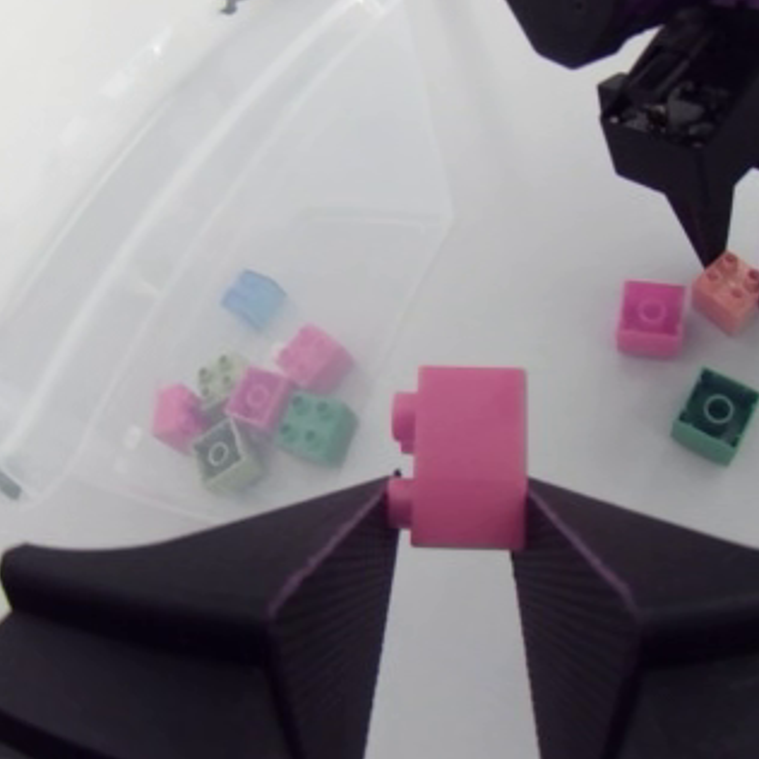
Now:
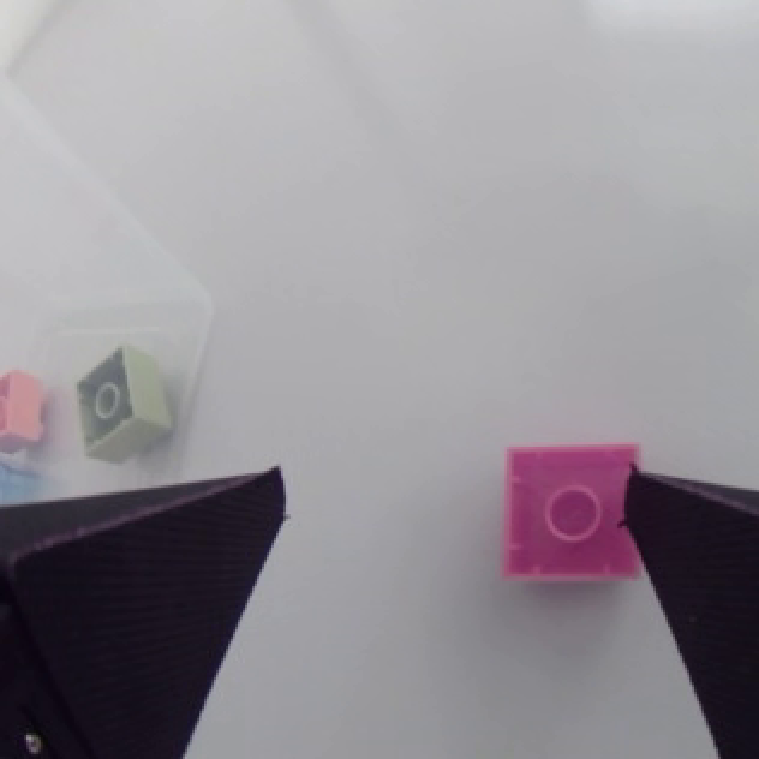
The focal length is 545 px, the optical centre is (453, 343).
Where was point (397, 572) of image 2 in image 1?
[551, 350]
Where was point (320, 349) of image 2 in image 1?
[522, 246]
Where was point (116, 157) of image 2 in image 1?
[368, 127]
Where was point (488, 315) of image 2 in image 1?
[616, 242]
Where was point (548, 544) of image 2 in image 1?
[639, 322]
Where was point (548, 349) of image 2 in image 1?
[645, 261]
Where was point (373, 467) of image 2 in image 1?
[545, 301]
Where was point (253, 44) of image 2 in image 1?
[478, 82]
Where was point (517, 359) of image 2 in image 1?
[628, 263]
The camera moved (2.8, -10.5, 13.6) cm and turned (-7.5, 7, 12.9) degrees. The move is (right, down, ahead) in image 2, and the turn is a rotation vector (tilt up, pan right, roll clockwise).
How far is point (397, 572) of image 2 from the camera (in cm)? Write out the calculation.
Same point in image 1: (551, 350)
Lens distortion: too large to triangulate
Estimated depth ≈ 14.4 cm
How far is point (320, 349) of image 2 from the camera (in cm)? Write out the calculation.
Same point in image 1: (522, 246)
Lens distortion: small
With the camera's turn undone = (522, 246) rotated by (7.5, -7, -12.9) degrees = (425, 166)
Shift in y = 166 − 349 = -183 px
Pixels from centre = 166 − 343 = -177 px
Depth = (focal length × move down − pixels from centre × move ahead) ÷ shift = (545 × (-10.5) − (-177) × 13.6) ÷ (-183) = (-5722.5 − (-2407.2)) ÷ (-183) = -3315.3 ÷ (-183) = 18.1 cm
